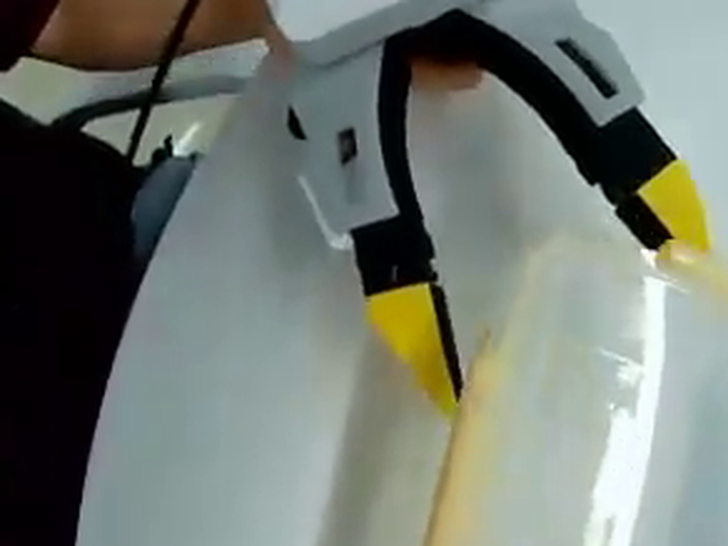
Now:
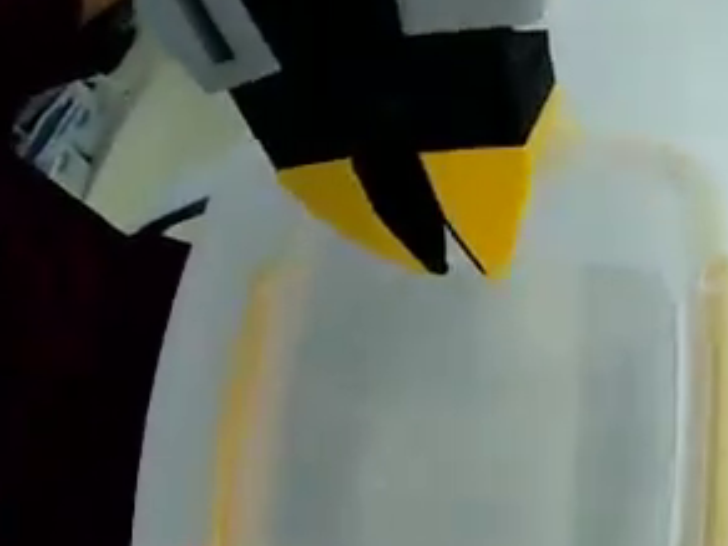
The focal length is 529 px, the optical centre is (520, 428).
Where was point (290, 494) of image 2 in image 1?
[340, 543]
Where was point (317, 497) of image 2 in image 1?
out of view
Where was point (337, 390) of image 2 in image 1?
[417, 428]
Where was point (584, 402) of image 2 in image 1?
[673, 495]
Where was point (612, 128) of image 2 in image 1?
[723, 218]
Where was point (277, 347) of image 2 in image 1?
[332, 350]
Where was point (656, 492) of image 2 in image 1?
out of view
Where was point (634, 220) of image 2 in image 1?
out of view
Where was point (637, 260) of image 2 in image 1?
out of view
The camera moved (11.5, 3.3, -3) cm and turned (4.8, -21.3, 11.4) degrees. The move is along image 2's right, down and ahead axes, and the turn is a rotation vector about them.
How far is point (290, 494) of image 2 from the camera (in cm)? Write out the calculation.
Match in image 1: (340, 543)
Lens distortion: too large to triangulate
Depth ~ 21.4 cm
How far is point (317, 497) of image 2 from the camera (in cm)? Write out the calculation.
Match in image 1: out of view, so can't triangulate
Depth ~ 21.1 cm
